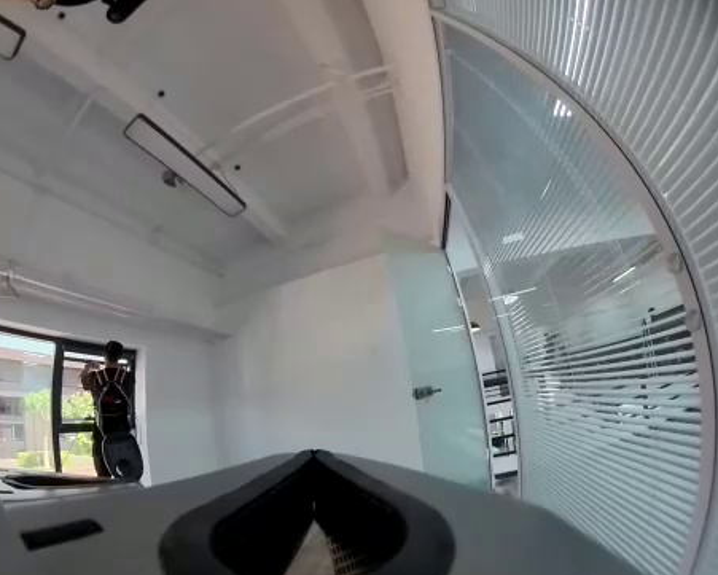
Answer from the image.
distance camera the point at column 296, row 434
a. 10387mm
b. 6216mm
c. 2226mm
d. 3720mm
c.
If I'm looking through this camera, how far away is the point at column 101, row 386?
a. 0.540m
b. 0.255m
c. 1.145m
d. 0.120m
c.
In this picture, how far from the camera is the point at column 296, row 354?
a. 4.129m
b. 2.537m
b.
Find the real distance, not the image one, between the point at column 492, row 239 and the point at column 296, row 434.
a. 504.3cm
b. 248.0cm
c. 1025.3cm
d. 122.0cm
b.
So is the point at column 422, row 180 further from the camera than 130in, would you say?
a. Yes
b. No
b.
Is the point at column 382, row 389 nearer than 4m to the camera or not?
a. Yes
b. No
a.
